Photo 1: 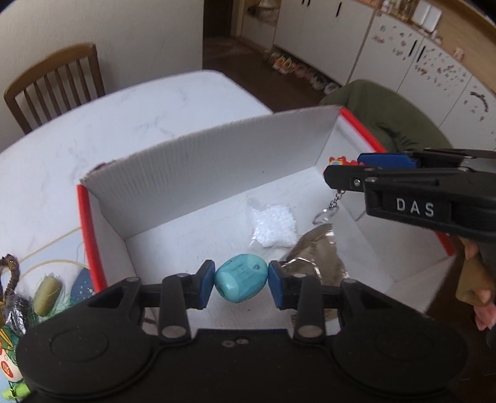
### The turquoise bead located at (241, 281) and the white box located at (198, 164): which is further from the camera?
Of the two, the turquoise bead located at (241, 281) and the white box located at (198, 164), the farther is the white box.

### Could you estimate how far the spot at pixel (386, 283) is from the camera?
Along the camera's viewing axis, the spot at pixel (386, 283) is 0.240 meters out.

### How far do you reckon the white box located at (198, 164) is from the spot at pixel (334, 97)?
The actual distance between the white box located at (198, 164) and the spot at pixel (334, 97) is close to 0.563 meters.

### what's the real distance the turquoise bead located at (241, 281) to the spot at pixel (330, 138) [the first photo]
distance from the turquoise bead located at (241, 281) to the spot at pixel (330, 138) is roughly 0.220 meters

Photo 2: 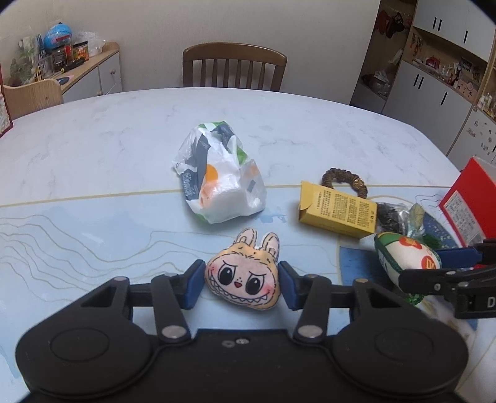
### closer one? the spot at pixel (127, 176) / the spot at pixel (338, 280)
Between the spot at pixel (127, 176) and the spot at pixel (338, 280), the one more in the foreground is the spot at pixel (338, 280).

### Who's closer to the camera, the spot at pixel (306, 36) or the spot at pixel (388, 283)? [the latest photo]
Of the spot at pixel (306, 36) and the spot at pixel (388, 283), nearest the camera position is the spot at pixel (388, 283).

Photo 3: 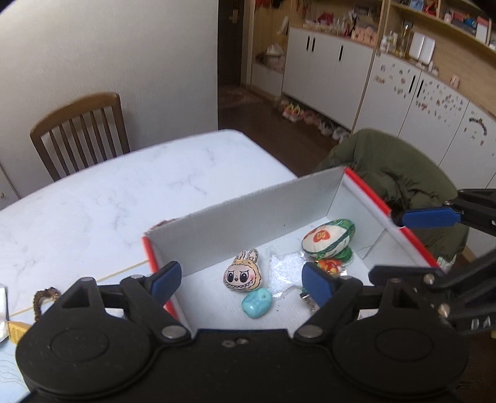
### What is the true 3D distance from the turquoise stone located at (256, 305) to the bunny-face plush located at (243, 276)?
As the crow flies, the turquoise stone located at (256, 305) to the bunny-face plush located at (243, 276) is 0.038 meters.

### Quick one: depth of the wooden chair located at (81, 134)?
The photo places the wooden chair located at (81, 134) at a depth of 0.830 meters.

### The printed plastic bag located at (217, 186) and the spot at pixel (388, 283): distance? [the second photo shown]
The distance of the printed plastic bag located at (217, 186) from the spot at pixel (388, 283) is about 0.182 meters.

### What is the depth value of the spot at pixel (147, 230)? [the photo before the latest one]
The camera sees the spot at pixel (147, 230) at a depth of 0.191 meters.

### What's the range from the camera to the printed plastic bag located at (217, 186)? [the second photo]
The range from the camera to the printed plastic bag located at (217, 186) is 0.176 meters.

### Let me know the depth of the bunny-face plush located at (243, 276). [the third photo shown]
From the lens, the bunny-face plush located at (243, 276) is about 0.269 meters away.

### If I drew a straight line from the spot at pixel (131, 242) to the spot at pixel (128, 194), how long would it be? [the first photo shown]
The spot at pixel (131, 242) and the spot at pixel (128, 194) are 0.073 meters apart.

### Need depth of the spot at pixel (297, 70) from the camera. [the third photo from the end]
The range from the camera to the spot at pixel (297, 70) is 1.930 meters.

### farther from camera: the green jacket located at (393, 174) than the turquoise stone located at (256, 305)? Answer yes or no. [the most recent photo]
Yes

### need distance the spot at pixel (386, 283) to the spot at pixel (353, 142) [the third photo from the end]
From the spot at pixel (386, 283) to the spot at pixel (353, 142) it is 0.178 meters.

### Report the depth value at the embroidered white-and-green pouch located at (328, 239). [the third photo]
The distance from the camera to the embroidered white-and-green pouch located at (328, 239) is 0.274 meters.

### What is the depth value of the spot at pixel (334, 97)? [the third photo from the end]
The photo places the spot at pixel (334, 97) at a depth of 0.581 meters.

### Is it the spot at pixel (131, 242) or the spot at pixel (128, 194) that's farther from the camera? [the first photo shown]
Between the spot at pixel (128, 194) and the spot at pixel (131, 242), the one that lies farther from the camera is the spot at pixel (131, 242).

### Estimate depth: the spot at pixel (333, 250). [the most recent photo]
The range from the camera to the spot at pixel (333, 250) is 0.270 meters.

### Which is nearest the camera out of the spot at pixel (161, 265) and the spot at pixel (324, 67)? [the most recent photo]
In the comparison between the spot at pixel (161, 265) and the spot at pixel (324, 67), the closer to the camera is the spot at pixel (161, 265).

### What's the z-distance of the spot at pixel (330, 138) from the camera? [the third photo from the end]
The spot at pixel (330, 138) has a depth from the camera of 0.269 meters.

